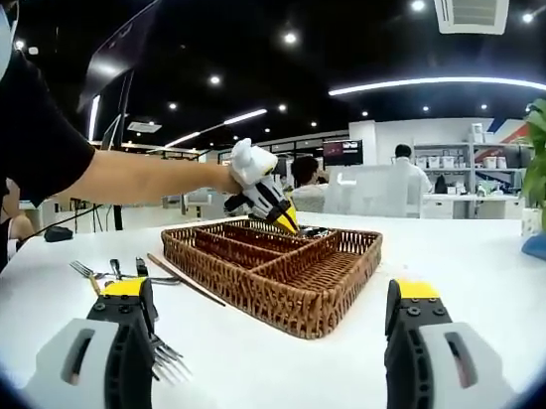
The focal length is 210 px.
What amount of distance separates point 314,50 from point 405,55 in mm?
1275

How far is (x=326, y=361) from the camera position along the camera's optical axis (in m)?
0.14

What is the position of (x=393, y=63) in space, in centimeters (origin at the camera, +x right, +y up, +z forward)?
(171.7, 194.5, 208.4)

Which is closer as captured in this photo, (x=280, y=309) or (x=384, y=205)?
(x=280, y=309)

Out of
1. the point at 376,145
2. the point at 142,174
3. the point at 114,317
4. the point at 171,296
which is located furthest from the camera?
the point at 376,145

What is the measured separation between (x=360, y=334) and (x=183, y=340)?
17.3 cm

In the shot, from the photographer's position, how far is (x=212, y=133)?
460.5cm

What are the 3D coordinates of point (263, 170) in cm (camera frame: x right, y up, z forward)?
(-1.7, 6.3, 38.2)

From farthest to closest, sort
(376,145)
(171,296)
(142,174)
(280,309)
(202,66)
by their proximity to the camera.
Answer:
(376,145) > (202,66) > (142,174) > (171,296) > (280,309)

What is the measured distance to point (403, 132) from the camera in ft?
11.74

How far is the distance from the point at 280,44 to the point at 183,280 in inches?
110.05

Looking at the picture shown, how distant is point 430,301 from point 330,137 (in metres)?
4.99

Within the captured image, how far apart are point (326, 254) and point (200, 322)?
0.821 feet

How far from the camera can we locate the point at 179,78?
2.64m

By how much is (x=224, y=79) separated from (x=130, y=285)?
11.365 feet

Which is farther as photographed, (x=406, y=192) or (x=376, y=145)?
(x=376, y=145)

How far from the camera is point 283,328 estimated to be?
0.18m

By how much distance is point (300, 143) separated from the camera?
4.89 meters

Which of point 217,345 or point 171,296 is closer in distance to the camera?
point 217,345

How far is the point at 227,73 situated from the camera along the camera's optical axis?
269.3 cm

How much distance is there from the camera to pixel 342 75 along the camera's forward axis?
267.3 centimetres

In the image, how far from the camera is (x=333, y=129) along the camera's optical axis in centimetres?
457.4

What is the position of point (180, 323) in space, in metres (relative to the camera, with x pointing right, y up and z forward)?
(-0.098, -0.129, 0.184)
